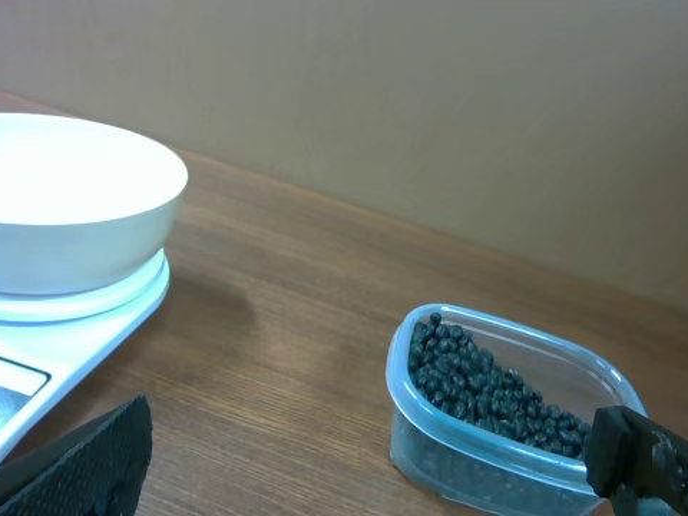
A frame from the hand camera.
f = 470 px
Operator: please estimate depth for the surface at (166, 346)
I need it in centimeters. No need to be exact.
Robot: Looks like 34 cm.
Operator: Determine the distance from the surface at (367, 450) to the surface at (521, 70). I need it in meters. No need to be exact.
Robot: They're about 0.44 m apart.
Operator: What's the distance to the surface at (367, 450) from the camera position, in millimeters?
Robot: Depth: 297 mm.
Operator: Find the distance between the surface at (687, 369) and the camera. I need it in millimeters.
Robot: Estimated at 467 mm.
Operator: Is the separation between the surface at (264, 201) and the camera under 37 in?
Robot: yes
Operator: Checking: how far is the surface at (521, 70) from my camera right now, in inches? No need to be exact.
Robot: I'd estimate 20 in.
